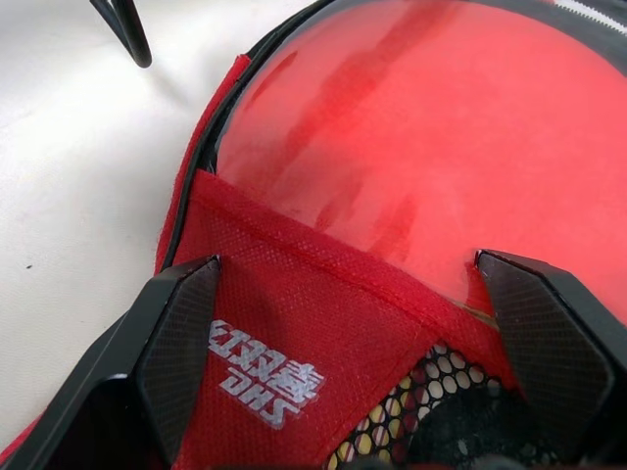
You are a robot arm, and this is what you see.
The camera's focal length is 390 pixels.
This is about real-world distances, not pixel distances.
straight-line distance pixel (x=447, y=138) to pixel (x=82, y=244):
5.1 inches
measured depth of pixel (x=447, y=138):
4.5 inches
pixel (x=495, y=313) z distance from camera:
3.5 inches
